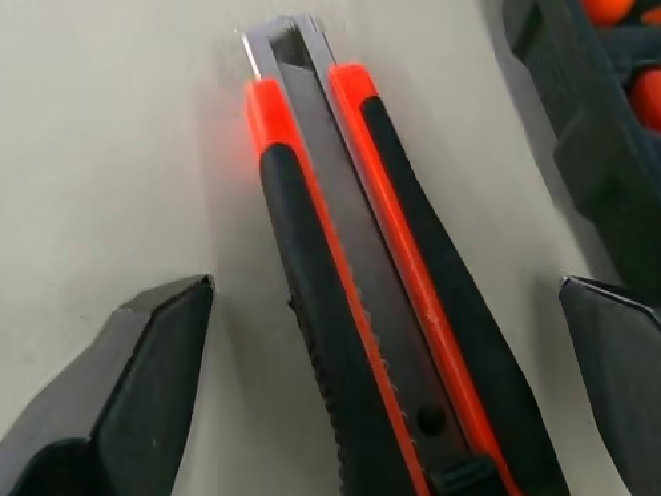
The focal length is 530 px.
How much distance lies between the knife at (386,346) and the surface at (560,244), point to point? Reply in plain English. The surface at (560,244) lies at a distance from the knife at (386,346) of about 51 mm.
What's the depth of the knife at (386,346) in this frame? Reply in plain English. Looking through the camera, the knife at (386,346) is about 92 mm away.
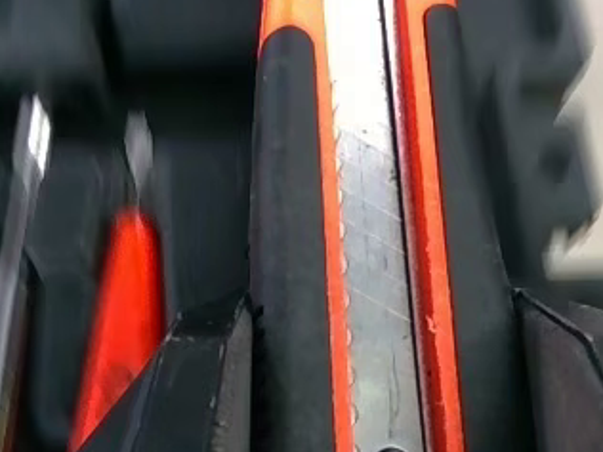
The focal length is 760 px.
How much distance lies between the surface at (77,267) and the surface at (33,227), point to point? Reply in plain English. The surface at (33,227) lies at a distance from the surface at (77,267) of about 11 mm.
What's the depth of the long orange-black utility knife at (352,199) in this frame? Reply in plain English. Looking through the camera, the long orange-black utility knife at (352,199) is about 117 mm away.
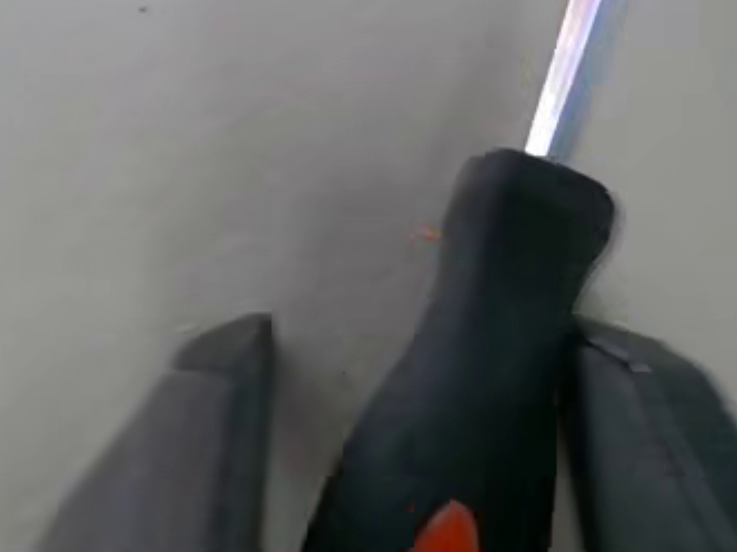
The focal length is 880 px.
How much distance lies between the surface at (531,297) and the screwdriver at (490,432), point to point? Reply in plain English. The screwdriver at (490,432) lies at a distance from the surface at (531,297) of about 14 mm.
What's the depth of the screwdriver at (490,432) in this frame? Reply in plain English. Looking through the camera, the screwdriver at (490,432) is about 82 mm away.
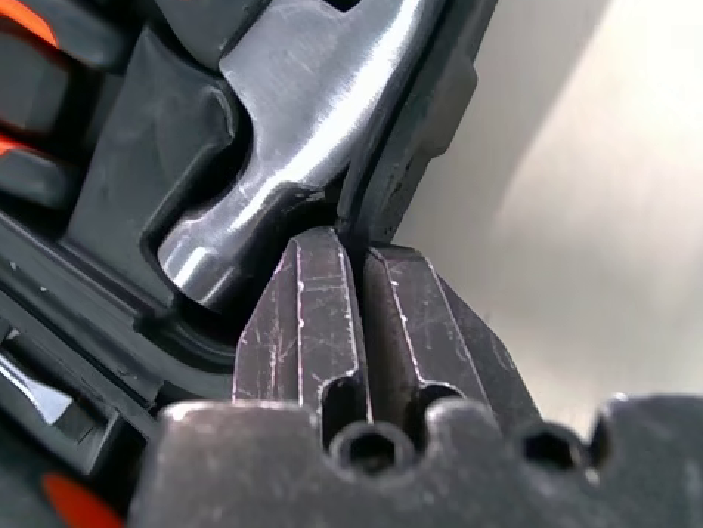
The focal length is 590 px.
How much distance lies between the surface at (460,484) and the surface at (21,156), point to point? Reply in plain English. The surface at (21,156) lies at a distance from the surface at (460,484) of about 126 mm.
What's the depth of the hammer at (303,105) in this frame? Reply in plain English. Looking through the camera, the hammer at (303,105) is about 103 mm away.
